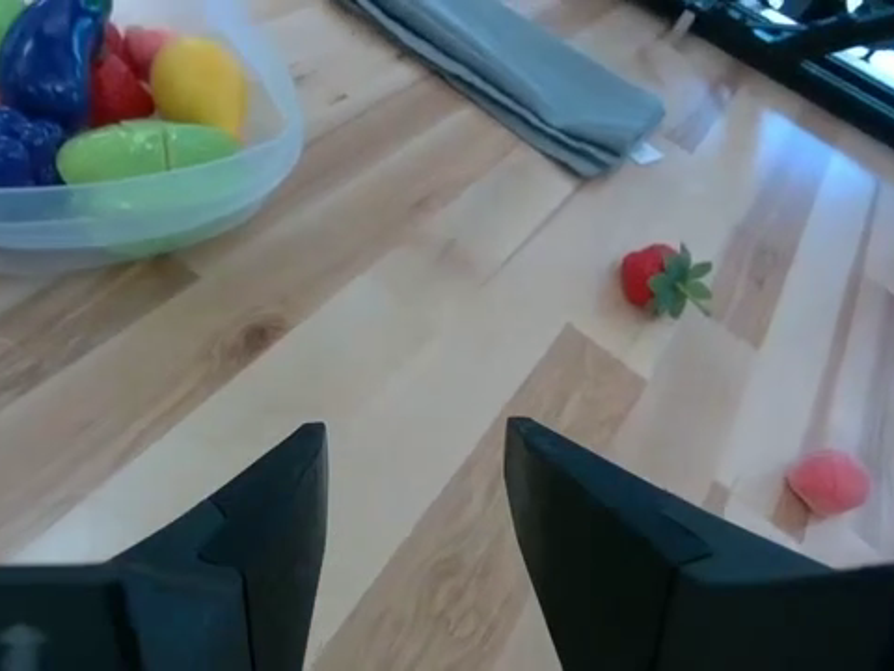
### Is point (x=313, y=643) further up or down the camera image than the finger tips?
down

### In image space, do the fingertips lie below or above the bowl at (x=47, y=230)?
below

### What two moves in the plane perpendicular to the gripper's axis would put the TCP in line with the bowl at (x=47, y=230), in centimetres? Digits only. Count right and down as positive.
(-11, -2)

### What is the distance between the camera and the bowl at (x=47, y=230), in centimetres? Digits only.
20

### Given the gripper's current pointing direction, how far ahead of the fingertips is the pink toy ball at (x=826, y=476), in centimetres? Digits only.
13

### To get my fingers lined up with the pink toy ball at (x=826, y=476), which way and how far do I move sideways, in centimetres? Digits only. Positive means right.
19

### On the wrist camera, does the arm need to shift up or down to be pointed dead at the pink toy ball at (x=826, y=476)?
down

